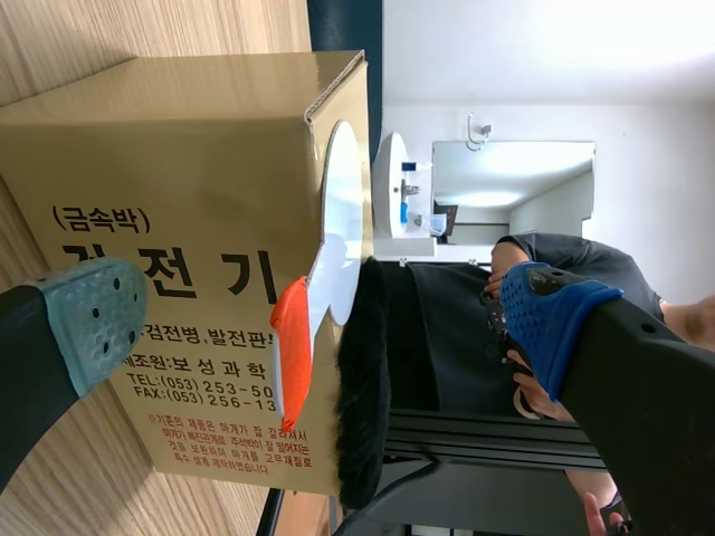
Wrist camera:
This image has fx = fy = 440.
**Question:** Depth estimate for pixel 397,218, please. Measure in metres. Reply in plain English.
**Answer:** Somewhere near 2.424 m.

**Question:** Depth estimate for pixel 223,497, please. Measure in metres. Reply in plain English.
**Answer:** Somewhere near 0.304 m.

**Question:** Depth estimate for pixel 237,364, please. Measure in metres. Reply in plain English.
**Answer:** Somewhere near 0.163 m.

**Question:** Depth estimate for pixel 141,97, please. Measure in metres. Reply in plain English.
**Answer:** Somewhere near 0.133 m.

**Question:** Depth estimate for pixel 577,134, please. Measure in metres. Reply in plain English.
**Answer:** Somewhere near 2.428 m.

